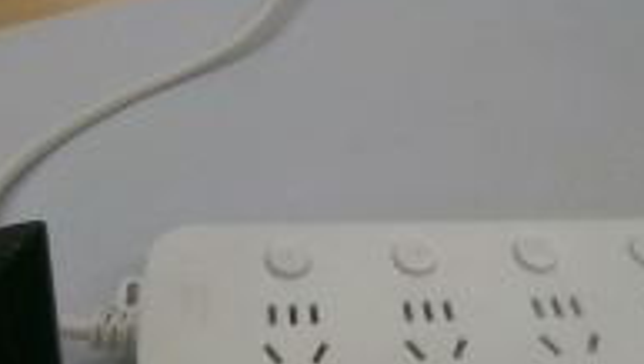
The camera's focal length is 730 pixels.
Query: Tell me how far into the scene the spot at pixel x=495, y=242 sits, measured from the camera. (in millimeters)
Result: roughly 248 millimeters
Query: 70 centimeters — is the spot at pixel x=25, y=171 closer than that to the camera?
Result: yes
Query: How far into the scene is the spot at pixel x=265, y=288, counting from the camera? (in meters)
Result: roughly 0.224 meters
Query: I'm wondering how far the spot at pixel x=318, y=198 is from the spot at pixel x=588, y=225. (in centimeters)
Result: roughly 10.6 centimeters
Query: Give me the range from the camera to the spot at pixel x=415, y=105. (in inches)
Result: roughly 14.1 inches
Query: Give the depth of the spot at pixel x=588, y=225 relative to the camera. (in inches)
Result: roughly 10.2 inches
